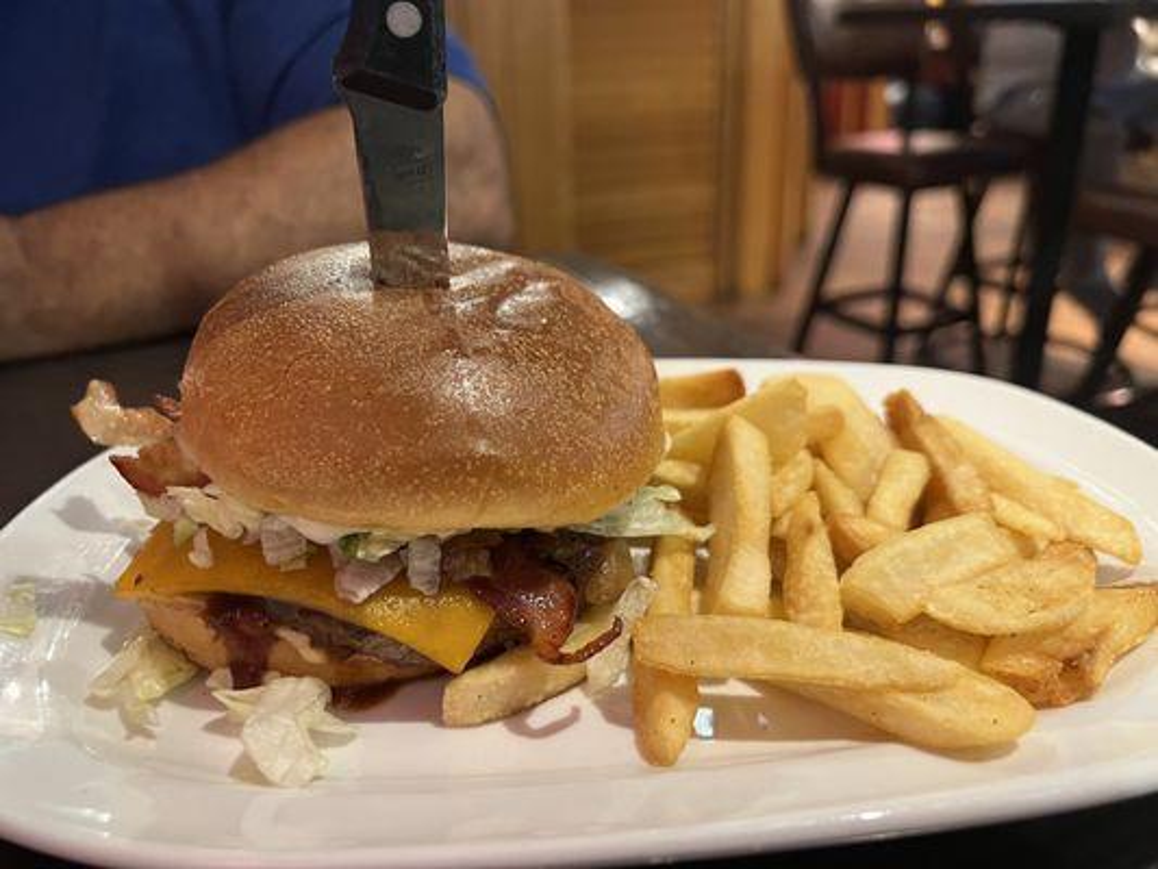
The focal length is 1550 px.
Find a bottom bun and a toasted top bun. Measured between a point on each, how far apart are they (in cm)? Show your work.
Bottom bun: pixel (281, 652), depth ≈ 35.4 cm
Toasted top bun: pixel (420, 396), depth ≈ 33.6 cm
Gap in the image plane ≈ 6.7 cm
Depth gap = 35.4 - 33.6 = 1.8 cm
Distance = sqrt(gap in the image plane^2 + depth gap^2) = sqrt(6.7^2 + 1.8^2) = 6.9 cm
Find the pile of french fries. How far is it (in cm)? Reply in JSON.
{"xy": [854, 572], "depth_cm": 35.5}
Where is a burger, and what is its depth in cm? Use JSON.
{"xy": [392, 470], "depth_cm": 33.2}
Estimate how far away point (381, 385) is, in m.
0.34
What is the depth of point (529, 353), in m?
0.35
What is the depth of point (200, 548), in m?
0.35
